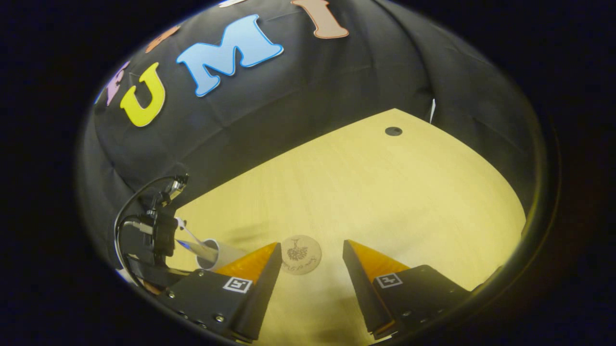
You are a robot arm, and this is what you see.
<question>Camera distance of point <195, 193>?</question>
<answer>I'd say 61.7 centimeters.</answer>
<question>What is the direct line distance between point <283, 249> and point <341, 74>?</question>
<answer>It's about 62.2 centimeters.</answer>
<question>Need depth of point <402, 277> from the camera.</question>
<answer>It's roughly 6.1 centimeters from the lens.</answer>
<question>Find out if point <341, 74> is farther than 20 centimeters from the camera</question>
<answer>yes</answer>
